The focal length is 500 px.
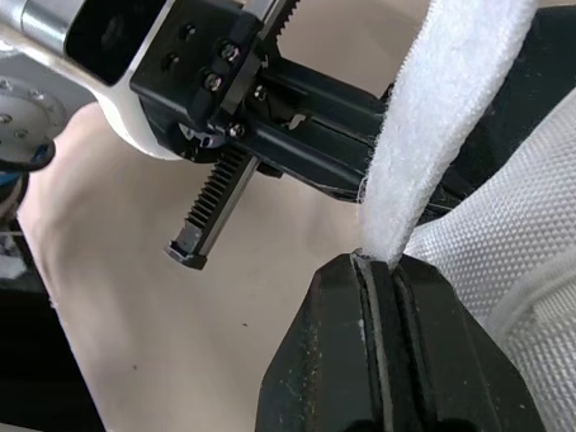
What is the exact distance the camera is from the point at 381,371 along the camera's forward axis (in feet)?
0.20

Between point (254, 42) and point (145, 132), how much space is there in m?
0.05

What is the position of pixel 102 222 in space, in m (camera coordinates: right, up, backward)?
(-0.109, -0.004, -0.302)

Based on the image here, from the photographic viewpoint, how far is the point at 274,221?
209mm

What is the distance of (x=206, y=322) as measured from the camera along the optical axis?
229 mm

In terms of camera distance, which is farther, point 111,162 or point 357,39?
point 111,162

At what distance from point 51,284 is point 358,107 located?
26.8 centimetres

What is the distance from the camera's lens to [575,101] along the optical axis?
0.312ft

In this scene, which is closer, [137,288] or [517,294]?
[517,294]

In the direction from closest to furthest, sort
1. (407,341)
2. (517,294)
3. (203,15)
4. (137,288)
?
(407,341), (517,294), (203,15), (137,288)

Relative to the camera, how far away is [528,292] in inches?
3.36

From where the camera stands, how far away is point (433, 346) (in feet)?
0.20

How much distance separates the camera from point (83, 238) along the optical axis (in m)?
0.31

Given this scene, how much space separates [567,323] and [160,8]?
0.410 feet

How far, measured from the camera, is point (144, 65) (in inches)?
5.76

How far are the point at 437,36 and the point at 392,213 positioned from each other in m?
0.03

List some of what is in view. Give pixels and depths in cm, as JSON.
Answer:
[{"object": "strap", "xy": [462, 77], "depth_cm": 6.8}]

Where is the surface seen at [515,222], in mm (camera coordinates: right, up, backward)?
(43, -1, -91)
